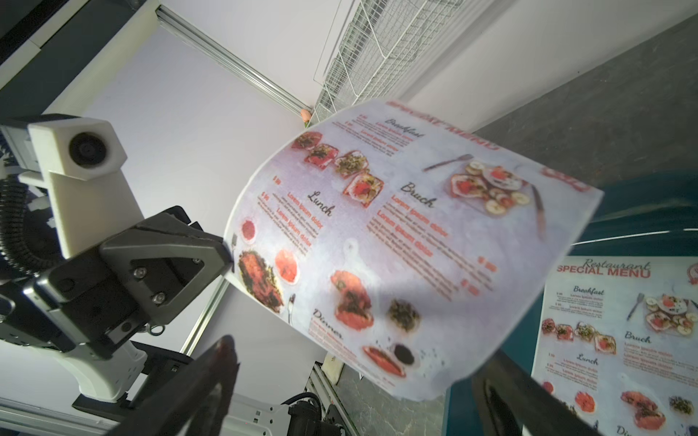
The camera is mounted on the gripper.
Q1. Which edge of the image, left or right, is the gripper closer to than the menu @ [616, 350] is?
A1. left

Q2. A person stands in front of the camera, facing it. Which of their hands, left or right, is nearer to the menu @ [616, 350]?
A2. left

